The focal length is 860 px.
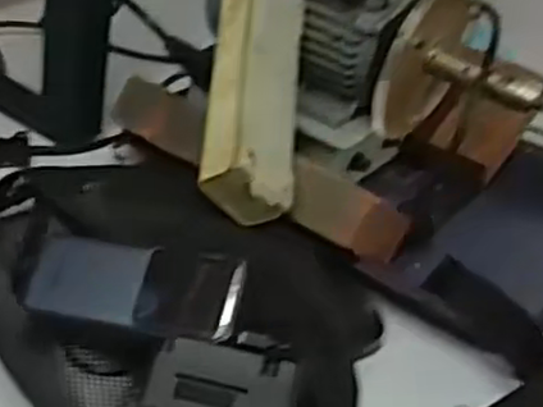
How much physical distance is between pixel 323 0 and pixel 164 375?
1.112ft

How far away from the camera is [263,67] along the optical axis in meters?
0.56

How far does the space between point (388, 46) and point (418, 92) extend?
64 millimetres

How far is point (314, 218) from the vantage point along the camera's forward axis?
56.8cm

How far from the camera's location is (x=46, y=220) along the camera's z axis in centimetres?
53.7

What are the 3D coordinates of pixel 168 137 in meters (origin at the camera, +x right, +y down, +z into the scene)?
(-0.075, -0.047, 0.615)

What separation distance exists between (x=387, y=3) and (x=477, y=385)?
0.27 m

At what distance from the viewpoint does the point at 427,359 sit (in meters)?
0.56

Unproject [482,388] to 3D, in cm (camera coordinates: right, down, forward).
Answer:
(12.4, 11.2, 52.9)

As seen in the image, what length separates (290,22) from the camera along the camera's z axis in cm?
61.9

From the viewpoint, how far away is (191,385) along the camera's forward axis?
0.41 meters

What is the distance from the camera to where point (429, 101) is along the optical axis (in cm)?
69.5

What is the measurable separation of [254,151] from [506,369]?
0.20 m

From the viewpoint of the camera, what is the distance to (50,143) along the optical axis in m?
0.68

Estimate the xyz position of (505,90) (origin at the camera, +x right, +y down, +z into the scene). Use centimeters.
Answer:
(15.7, -7.6, 63.2)

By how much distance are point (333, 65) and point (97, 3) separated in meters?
0.18

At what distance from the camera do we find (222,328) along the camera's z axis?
0.46 m
